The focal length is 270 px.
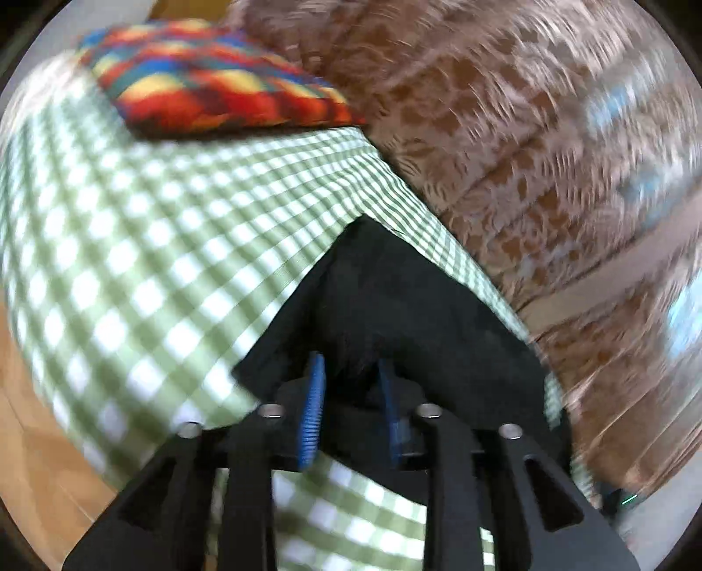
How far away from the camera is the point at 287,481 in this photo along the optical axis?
133 millimetres

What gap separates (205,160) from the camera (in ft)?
0.647

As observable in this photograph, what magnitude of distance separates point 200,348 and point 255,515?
112 millimetres

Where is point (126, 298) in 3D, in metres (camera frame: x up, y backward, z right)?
(-0.003, -0.110, -0.123)

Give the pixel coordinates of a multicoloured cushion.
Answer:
(211,79)

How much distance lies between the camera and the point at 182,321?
5.11 inches

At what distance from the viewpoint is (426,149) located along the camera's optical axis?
46.2 centimetres

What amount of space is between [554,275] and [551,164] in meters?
0.247

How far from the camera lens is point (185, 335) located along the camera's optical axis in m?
0.127

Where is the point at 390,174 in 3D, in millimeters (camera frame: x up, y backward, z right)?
(227, -478, 75)

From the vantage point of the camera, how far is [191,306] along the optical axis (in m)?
0.138

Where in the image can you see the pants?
(395, 299)

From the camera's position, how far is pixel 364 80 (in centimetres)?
43.2

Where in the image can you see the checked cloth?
[154, 220]

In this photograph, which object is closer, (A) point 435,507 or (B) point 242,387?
(A) point 435,507

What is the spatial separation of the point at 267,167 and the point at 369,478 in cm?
30.4

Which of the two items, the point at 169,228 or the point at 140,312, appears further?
the point at 169,228

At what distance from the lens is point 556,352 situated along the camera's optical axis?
23.54 inches

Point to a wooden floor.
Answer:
(26, 439)

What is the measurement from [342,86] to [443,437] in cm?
62.9

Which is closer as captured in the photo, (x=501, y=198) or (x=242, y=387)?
(x=242, y=387)
